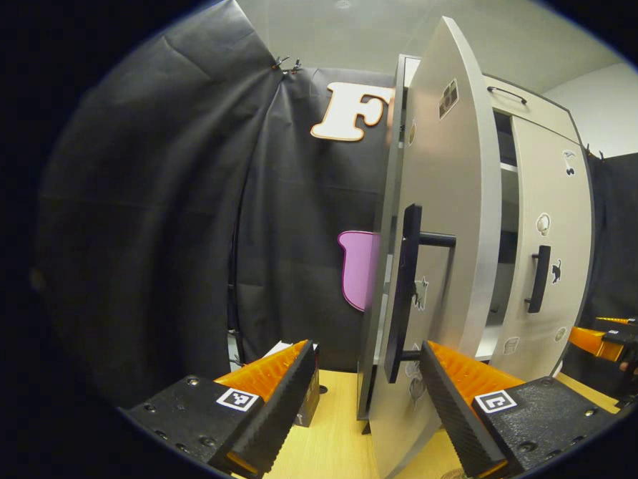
am i right that the point at (232,309) is further from camera than the point at (452,403)
(Y/N) Y.
Please estimate how far the point at (202,344) lies from the point at (535,257). I need it in inches. A rough figure will do. Just the number. 34
For this image, is the camera closer to the point at (284,104) or not, when compared with the point at (212,215)? (Y/N) N.
